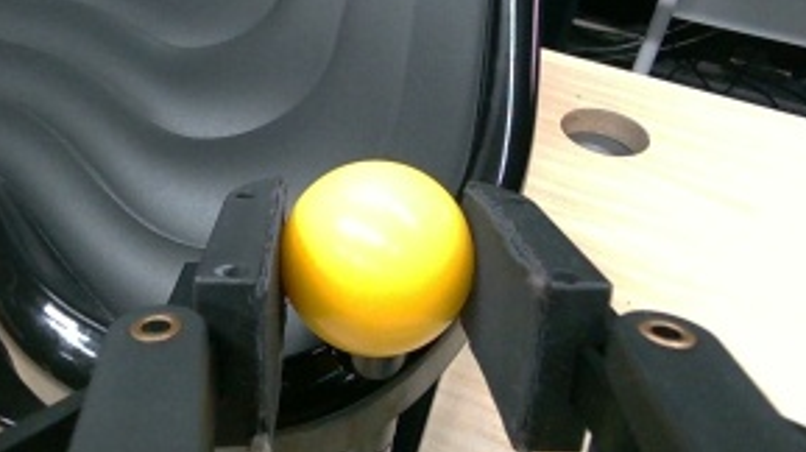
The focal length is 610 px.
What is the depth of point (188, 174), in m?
0.15
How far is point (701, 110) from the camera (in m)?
0.38
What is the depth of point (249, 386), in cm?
7.0
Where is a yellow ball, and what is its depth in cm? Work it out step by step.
Pixel: (375, 258)
Edges: (377, 160), (377, 358)
Size in pixels = 358 − 160 = 198 px
Physical size ≈ 2.8 cm
Distance from the camera = focal length × physical size ÷ size in pixels = 610 × 2.8 ÷ 198 = 8.6 cm
